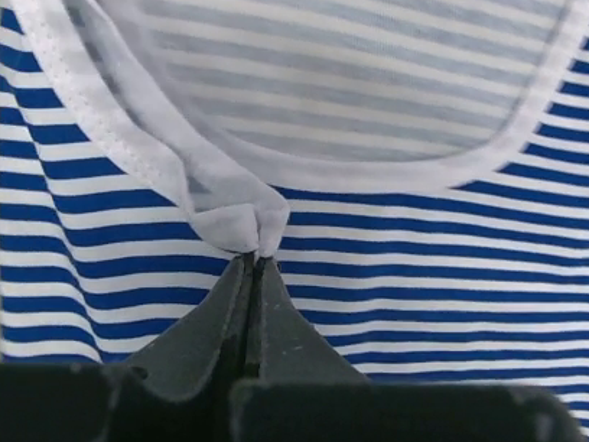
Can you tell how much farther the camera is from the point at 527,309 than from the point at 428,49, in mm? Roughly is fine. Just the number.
44

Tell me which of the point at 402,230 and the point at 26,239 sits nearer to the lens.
point at 26,239

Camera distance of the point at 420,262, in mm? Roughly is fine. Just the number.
231

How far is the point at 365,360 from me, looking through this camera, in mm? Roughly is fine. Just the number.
234

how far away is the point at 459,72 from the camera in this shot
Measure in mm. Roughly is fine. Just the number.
218

